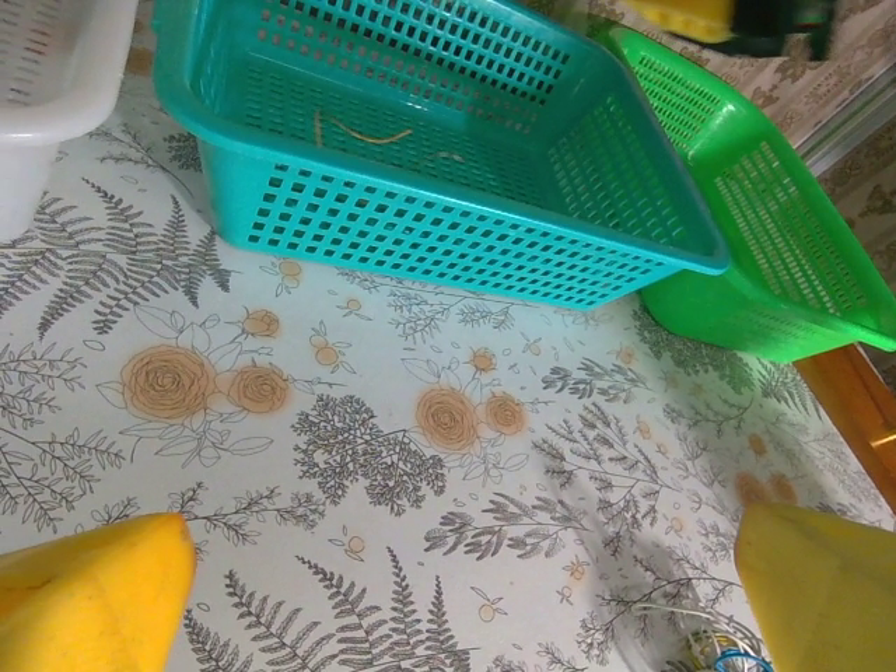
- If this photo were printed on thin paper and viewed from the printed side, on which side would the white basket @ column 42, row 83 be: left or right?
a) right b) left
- b)
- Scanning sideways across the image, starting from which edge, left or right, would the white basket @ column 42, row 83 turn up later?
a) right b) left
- a)
